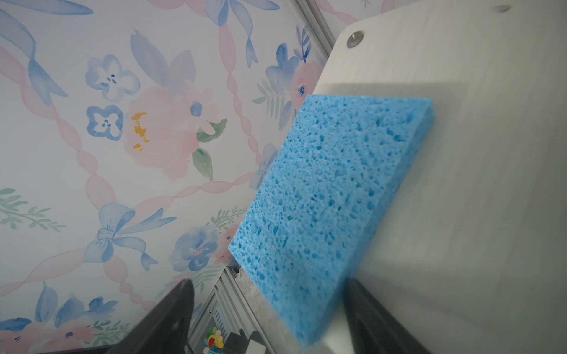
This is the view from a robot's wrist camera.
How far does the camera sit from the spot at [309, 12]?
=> 20.0 in
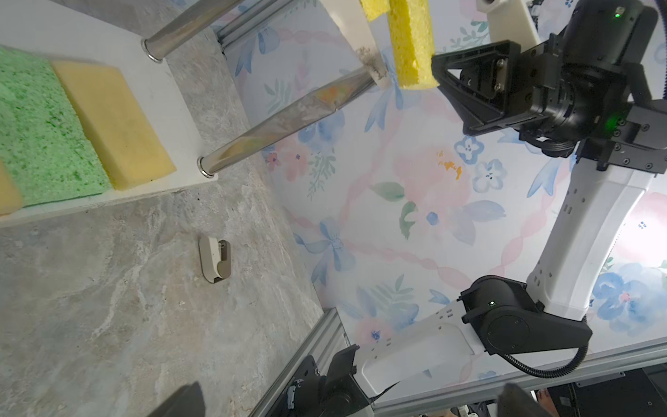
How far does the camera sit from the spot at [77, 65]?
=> 12.3 in
